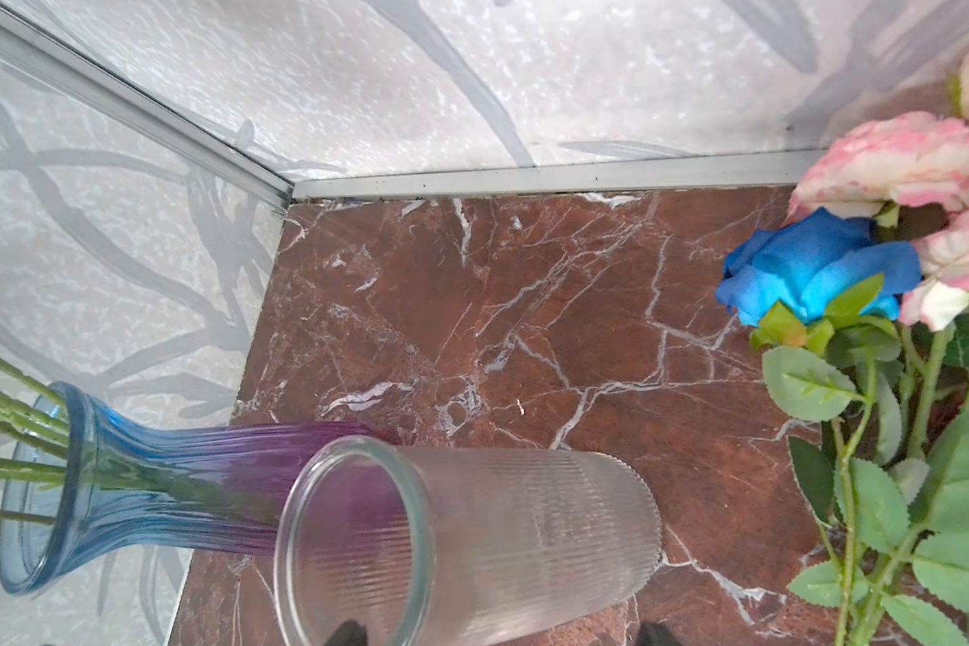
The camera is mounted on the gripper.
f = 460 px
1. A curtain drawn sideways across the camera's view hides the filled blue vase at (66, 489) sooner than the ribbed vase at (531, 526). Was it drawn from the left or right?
left
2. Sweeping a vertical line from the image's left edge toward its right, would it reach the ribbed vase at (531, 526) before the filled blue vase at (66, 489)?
no
